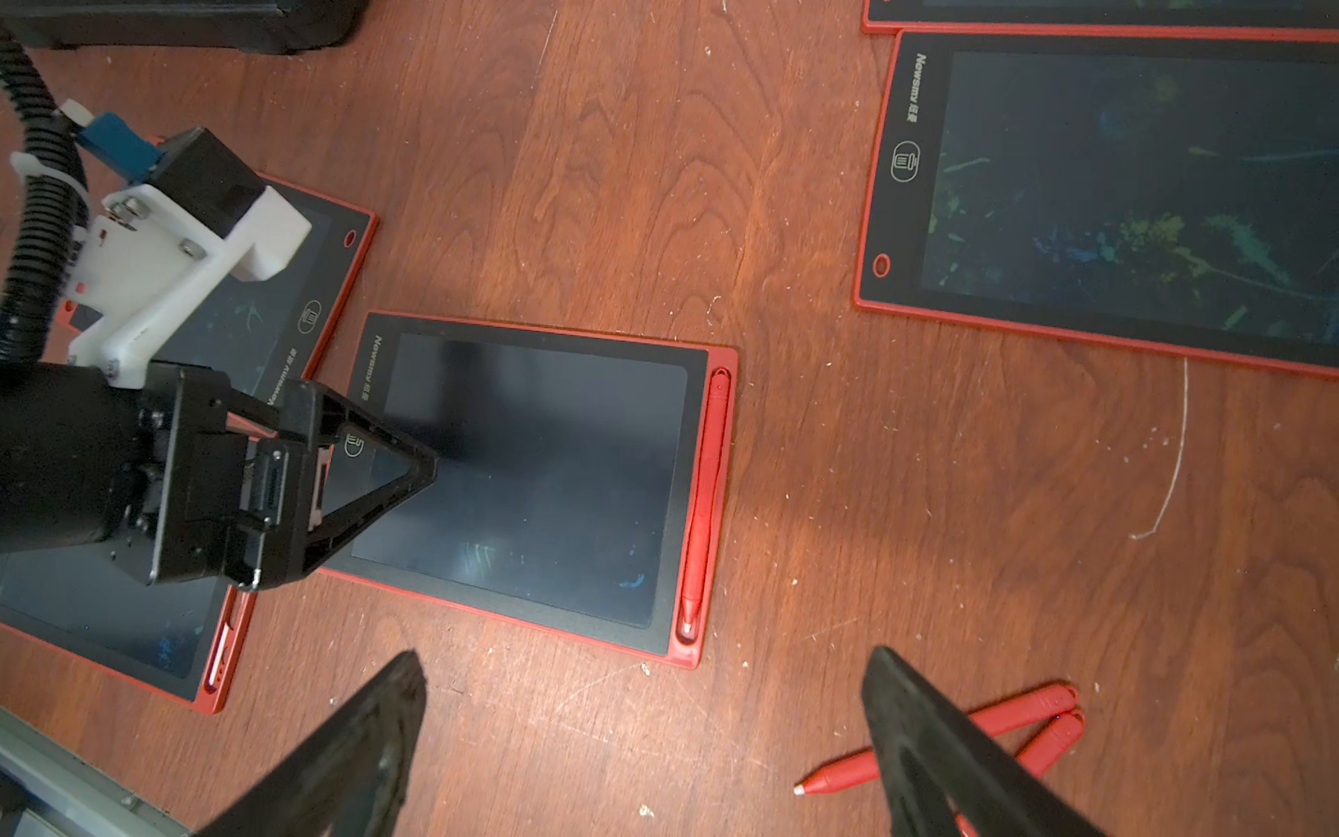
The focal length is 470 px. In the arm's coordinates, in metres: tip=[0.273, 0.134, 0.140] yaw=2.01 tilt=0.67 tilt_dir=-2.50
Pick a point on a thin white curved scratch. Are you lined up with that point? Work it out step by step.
Thin white curved scratch: at (1177, 465)
Where the gripper would land if lowered straight down: (698, 587)
Offset right in the picture ≈ 0.200 m
Offset up in the picture ≈ 0.051 m
Picture right, in the arm's axes = (cos(yaw), sin(yaw)) = (cos(2.01), sin(2.01)) = (-0.425, 0.905)
Picture up, in the arm's axes = (-sin(yaw), cos(yaw)) = (-0.905, -0.425)
Move = offset right · picture right + offset up · picture up = 0.200 · (-0.425, 0.905) + 0.051 · (-0.905, -0.425) = (-0.131, 0.159) m
Target = tip + move = (0.273, 0.134) + (-0.131, 0.159) = (0.142, 0.293) m
Distance to move = √((-0.131)² + 0.159²) = 0.206 m
Lined up (within 0.02 m)? 0.206 ≥ 0.02, so no
